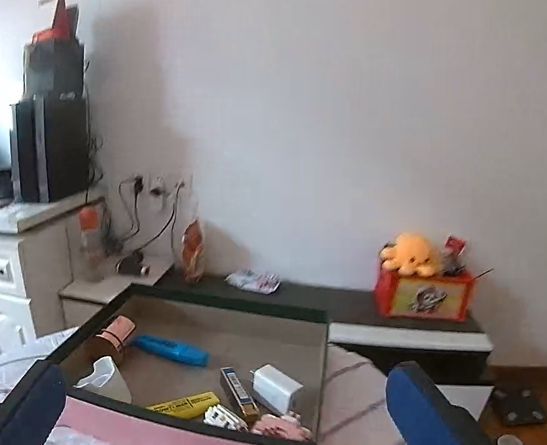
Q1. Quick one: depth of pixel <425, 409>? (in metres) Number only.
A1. 0.084

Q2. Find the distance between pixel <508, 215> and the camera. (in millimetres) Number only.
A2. 1328

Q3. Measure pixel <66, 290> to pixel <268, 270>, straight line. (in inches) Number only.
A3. 29.7

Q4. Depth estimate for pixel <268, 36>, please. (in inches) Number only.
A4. 50.1

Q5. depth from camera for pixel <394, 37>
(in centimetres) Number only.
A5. 123.1

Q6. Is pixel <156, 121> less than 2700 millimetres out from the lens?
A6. Yes

